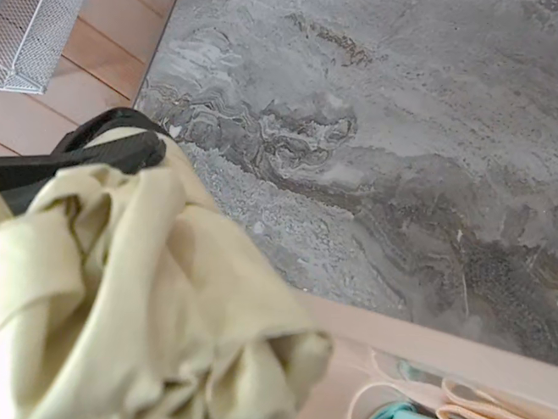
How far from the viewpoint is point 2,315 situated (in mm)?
69

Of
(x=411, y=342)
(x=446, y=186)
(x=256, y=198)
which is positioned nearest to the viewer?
(x=411, y=342)

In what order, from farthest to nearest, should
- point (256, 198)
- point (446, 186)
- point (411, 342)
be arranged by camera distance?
point (256, 198) > point (446, 186) > point (411, 342)

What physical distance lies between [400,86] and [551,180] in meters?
0.13

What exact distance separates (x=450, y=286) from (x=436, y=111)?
0.378 feet

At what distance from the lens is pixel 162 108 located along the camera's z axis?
0.65 m

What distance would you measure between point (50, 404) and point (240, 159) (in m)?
0.48

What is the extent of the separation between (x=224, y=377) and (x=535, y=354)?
30.0cm

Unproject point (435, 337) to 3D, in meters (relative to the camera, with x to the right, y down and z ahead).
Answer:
(0.050, 0.039, 0.218)

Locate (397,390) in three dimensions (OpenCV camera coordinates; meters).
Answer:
(0.057, 0.087, 0.340)

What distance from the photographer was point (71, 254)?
0.08 meters

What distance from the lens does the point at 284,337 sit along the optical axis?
0.09 m

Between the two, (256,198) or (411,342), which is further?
(256,198)

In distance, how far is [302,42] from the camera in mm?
538

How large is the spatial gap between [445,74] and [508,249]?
12.7 cm

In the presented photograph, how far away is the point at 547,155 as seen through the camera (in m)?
0.37

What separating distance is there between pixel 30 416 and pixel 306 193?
1.350ft

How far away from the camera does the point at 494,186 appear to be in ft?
1.26

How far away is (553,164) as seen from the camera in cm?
36.9

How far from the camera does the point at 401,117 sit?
17.45 inches

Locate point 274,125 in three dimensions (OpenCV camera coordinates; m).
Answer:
(-0.008, -0.073, 0.522)

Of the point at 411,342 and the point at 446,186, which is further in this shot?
the point at 446,186
